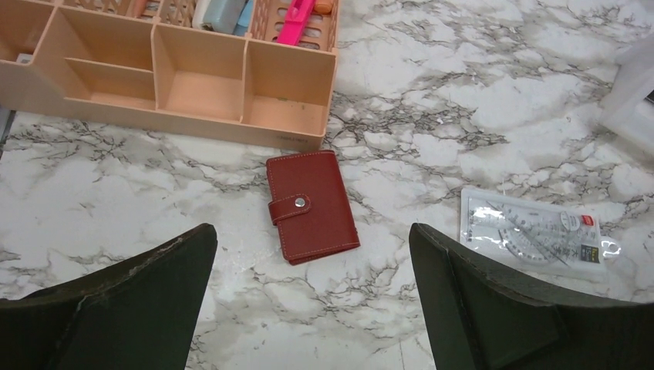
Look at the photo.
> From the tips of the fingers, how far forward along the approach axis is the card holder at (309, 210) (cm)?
11.3 cm forward.
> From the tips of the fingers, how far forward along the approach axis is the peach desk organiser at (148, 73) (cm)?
19.7 cm forward.
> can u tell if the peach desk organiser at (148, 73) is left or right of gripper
Confirmed: left.
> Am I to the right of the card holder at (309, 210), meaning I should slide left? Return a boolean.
True
